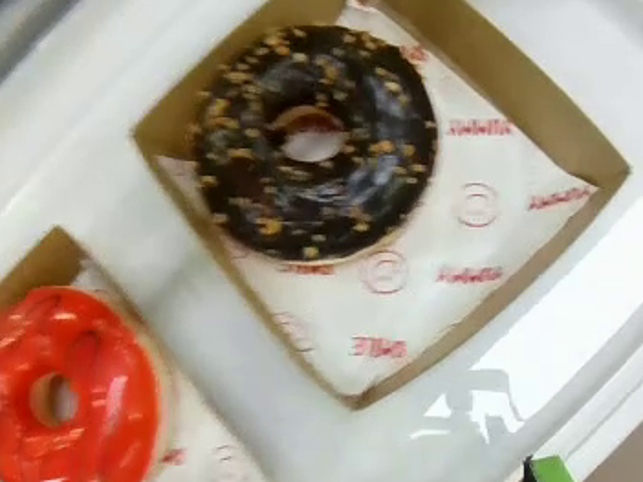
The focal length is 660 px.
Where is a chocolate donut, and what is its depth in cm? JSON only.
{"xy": [297, 211], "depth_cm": 23.5}
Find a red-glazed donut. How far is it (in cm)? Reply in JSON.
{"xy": [81, 466], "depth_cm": 24.1}
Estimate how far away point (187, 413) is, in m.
0.26
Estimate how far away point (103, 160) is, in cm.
28.7
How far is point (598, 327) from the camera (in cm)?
22.3
